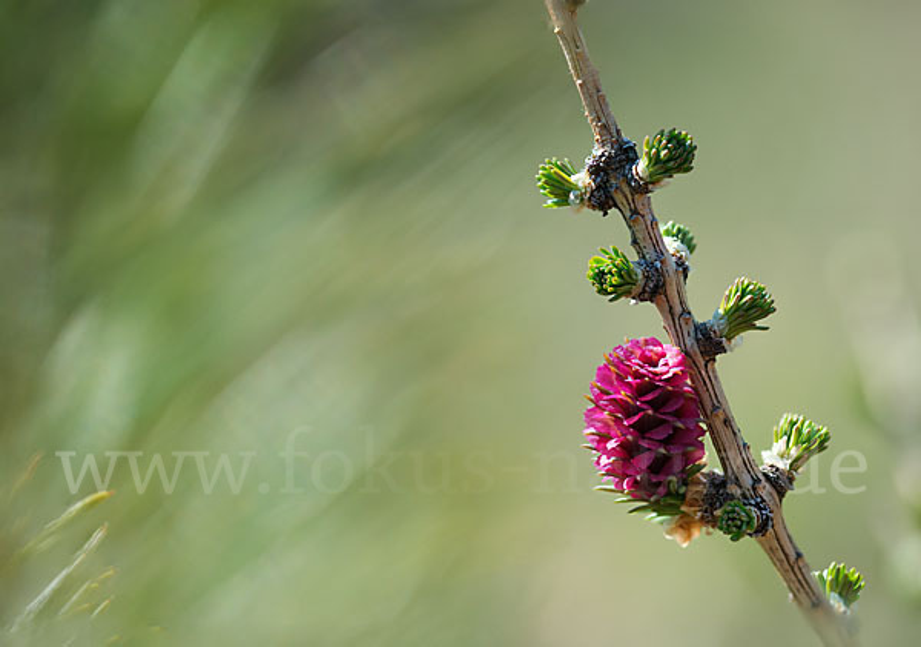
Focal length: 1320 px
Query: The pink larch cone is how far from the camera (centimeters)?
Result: 12.4
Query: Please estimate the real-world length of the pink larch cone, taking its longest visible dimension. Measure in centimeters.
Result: 1.5
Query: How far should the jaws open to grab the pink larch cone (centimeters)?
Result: 1.1
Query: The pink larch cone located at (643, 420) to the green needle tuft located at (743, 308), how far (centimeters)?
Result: 1.5
